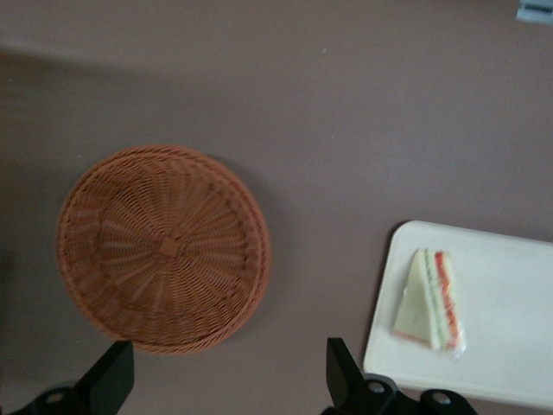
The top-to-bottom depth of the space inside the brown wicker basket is 4.6 cm.
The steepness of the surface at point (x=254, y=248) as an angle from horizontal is 59 degrees.
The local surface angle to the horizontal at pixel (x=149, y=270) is 1 degree.
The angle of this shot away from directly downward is 7 degrees.
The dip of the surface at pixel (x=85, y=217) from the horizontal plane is 55 degrees.
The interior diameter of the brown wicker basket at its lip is 27.2 cm.
